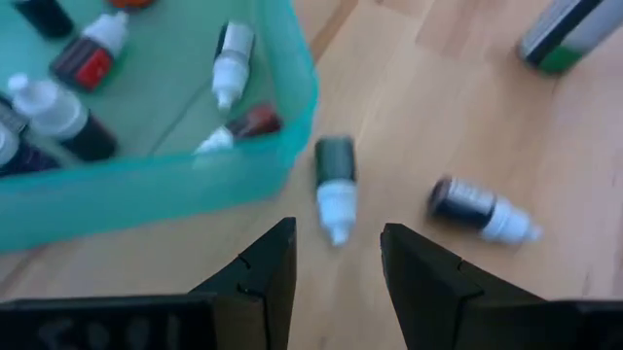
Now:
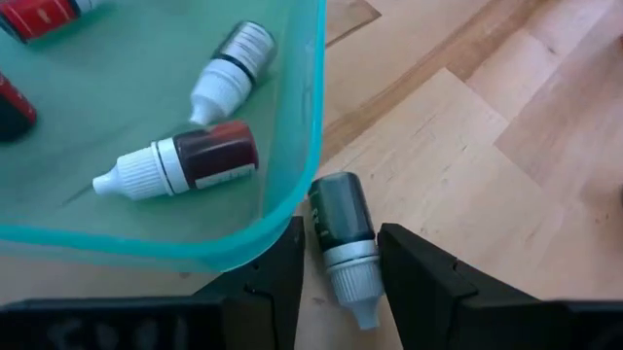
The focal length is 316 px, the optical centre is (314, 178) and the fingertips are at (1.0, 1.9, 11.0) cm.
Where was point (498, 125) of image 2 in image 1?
[414, 26]
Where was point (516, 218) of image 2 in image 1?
[442, 88]
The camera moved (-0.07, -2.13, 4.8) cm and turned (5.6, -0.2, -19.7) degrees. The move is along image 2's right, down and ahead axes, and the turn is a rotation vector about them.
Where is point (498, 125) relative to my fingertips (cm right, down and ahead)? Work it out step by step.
Match in image 1: (414, 26)
Lens distortion: small
Without the rotation = (414, 26) rotated by (-5.6, 0.2, 19.7) degrees = (450, 102)
Disparity in x = 450 − 498 = -48 px
Pixels from centre = 450 − 314 = 136 px
Depth = (focal length × move right − pixels from centre × move ahead) ÷ disparity = (316 × (-0.07) − 136 × 4.8) ÷ (-48) = (-22.12 − 652.8) ÷ (-48) = -674.92 ÷ (-48) = 14.1 cm
Right of the camera = (x − centre x) × depth ÷ focal length = (498 − 314) × 14.1 ÷ 316 = 8.2 cm
Down from the camera = (y − centre y) × depth ÷ focal length = (125 − 178) × 14.1 ÷ 316 = -2.4 cm
From the fingertips = (right, down, depth) − fingertips = (8.2, -2.4, 14.1) − (1.0, 1.9, 11.0) = (7.2, -4.3, 3.1) cm
Would closing now pinch that exact spot? no
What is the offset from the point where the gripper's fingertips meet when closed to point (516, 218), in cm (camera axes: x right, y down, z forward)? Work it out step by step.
Match in image 1: (442, 88)
Lens distortion: small
Without the rotation = (442, 88) rotated by (-5.6, 0.2, 19.7) degrees = (459, 167)
Disparity in x = 459 − 516 = -57 px
Pixels from centre = 459 − 314 = 145 px
Depth = (focal length × move right − pixels from centre × move ahead) ÷ disparity = (316 × (-0.07) − 145 × 4.8) ÷ (-57) = (-22.12 − 696) ÷ (-57) = -718.12 ÷ (-57) = 12.6 cm
Right of the camera = (x − centre x) × depth ÷ focal length = (516 − 314) × 12.6 ÷ 316 = 8.1 cm
Down from the camera = (y − centre y) × depth ÷ focal length = (218 − 178) × 12.6 ÷ 316 = 1.6 cm
From the fingertips = (right, down, depth) − fingertips = (8.1, 1.6, 12.6) − (1.0, 1.9, 11.0) = (7.1, -0.3, 1.6) cm
Would closing now pinch that exact spot? no
